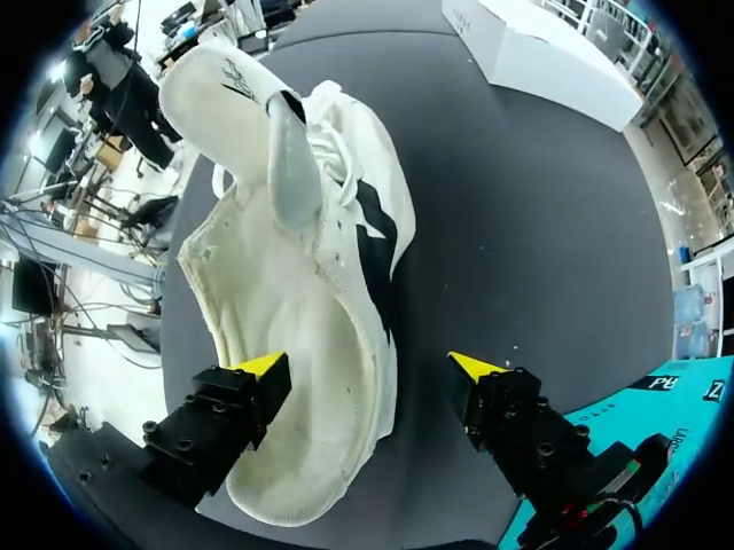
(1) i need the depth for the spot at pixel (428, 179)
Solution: Its depth is about 7.8in.
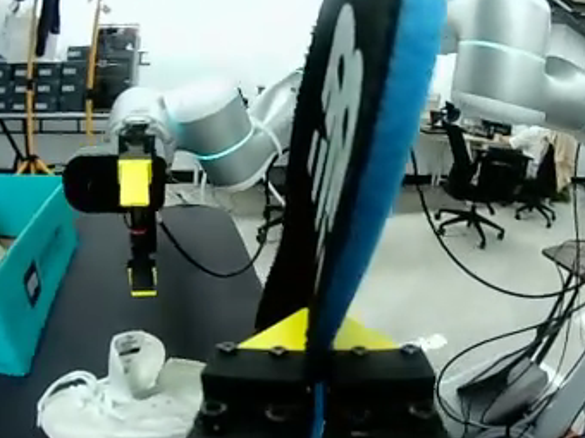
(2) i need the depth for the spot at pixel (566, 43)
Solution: Its depth is about 145.6in.
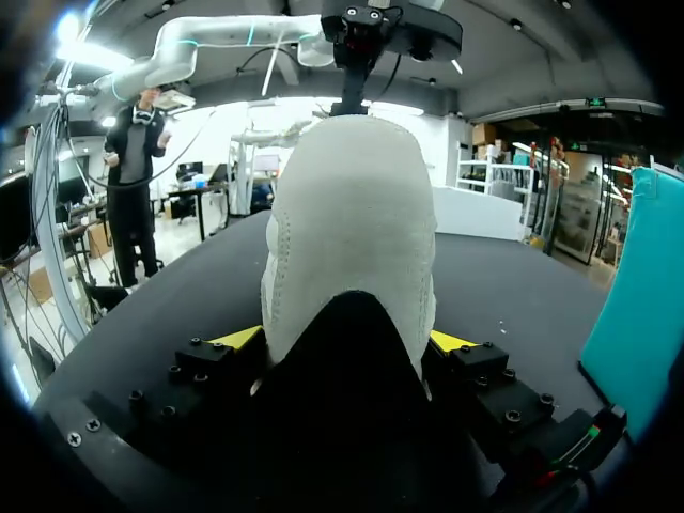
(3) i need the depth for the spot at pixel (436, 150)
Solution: Its depth is about 179.5in.
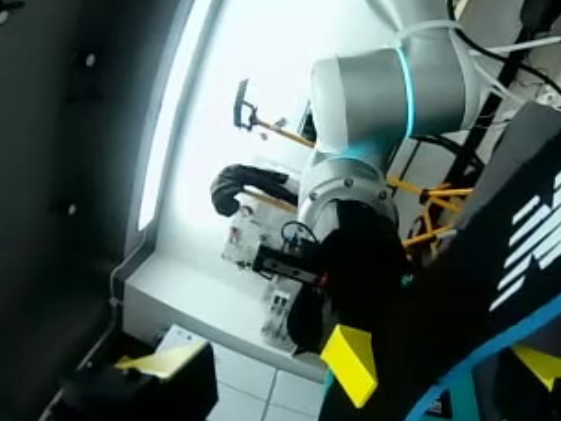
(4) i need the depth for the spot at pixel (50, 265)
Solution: Its depth is about 139.8in.
